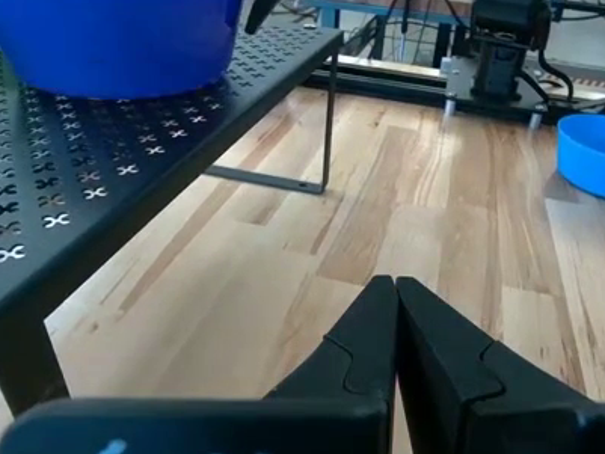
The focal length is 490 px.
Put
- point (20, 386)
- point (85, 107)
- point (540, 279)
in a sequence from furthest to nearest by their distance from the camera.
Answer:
point (540, 279) > point (85, 107) > point (20, 386)

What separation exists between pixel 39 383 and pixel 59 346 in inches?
6.50

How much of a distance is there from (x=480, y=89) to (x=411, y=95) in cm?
9.0

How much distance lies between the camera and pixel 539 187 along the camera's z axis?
0.455 m

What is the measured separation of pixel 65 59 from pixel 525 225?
1.153 ft

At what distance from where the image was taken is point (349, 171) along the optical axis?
1.556ft

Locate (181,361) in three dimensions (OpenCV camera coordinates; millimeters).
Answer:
(-65, 74, 279)

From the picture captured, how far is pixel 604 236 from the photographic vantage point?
0.388 metres

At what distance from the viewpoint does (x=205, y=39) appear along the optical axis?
0.721ft

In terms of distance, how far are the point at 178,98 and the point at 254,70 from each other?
5.8cm

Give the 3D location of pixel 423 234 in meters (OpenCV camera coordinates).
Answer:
(0.098, 0.006, 0.387)

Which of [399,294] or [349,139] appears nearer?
[399,294]

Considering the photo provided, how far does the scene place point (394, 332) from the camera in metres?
0.077

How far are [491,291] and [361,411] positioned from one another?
1.058ft

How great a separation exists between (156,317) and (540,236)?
0.984 ft

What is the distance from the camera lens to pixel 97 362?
0.277 m

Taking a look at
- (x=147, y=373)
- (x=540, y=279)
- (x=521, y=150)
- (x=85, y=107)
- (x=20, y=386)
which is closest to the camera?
(x=20, y=386)

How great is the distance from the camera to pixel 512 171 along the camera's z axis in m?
0.485

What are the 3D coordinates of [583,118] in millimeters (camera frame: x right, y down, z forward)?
(303, -118, 495)

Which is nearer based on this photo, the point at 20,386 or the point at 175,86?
the point at 20,386

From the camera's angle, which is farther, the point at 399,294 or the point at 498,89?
the point at 498,89

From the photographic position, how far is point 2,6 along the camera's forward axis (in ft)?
0.639

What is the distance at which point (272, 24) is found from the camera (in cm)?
36.4
